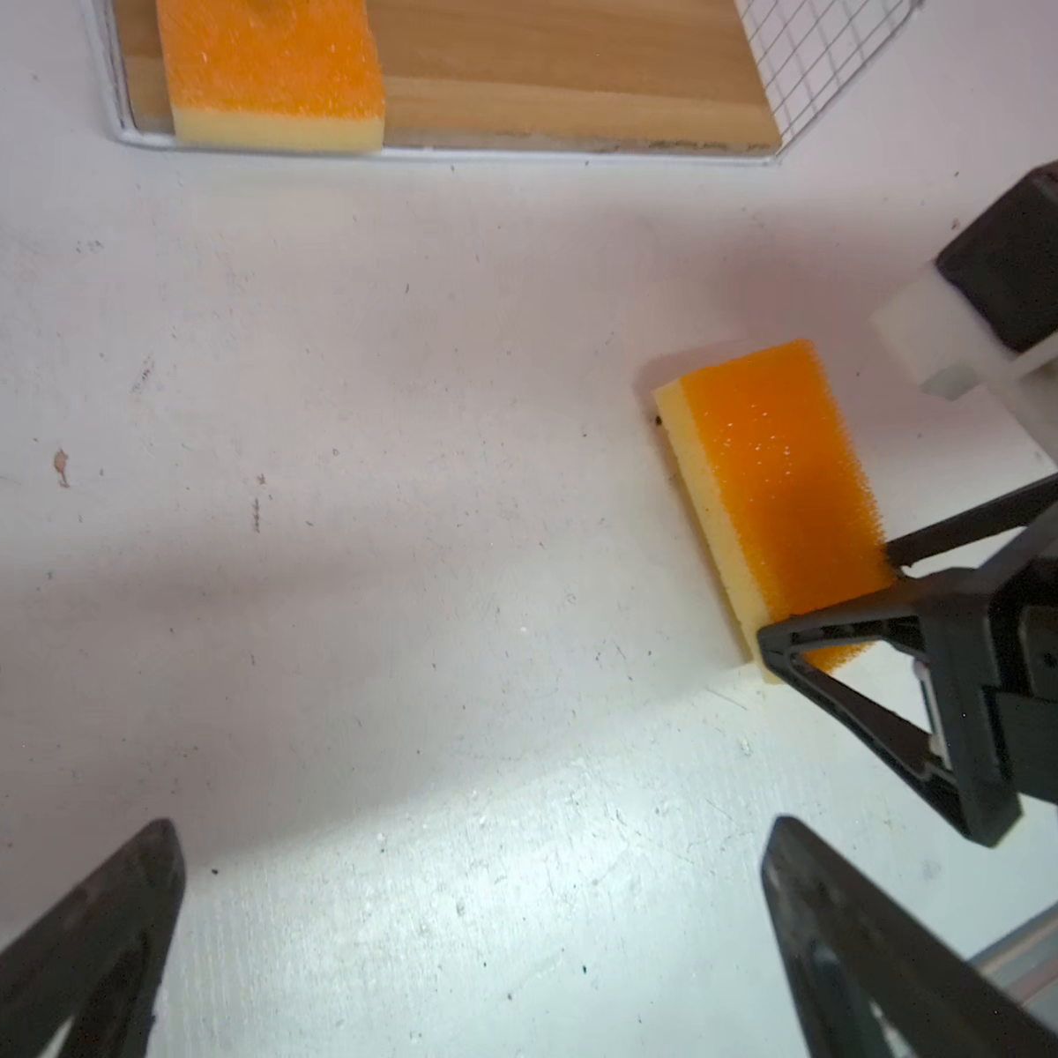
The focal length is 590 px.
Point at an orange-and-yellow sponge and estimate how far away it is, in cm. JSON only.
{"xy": [768, 465], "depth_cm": 22.4}
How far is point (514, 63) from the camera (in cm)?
24.9
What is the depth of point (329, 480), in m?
0.201
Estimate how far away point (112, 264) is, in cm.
19.3
